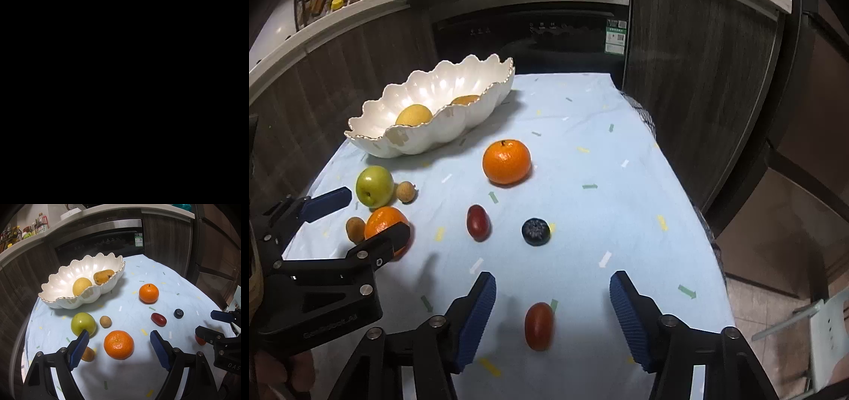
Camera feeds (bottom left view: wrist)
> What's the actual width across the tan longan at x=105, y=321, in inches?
about 0.9 inches
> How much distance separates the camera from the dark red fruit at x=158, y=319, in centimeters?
about 15.8 centimeters
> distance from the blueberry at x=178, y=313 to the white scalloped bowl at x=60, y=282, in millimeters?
about 384 millimeters
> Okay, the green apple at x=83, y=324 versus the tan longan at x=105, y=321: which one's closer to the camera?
the green apple
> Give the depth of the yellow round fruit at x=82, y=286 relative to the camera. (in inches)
about 8.0 inches
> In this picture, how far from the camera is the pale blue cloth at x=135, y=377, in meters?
about 0.106 meters
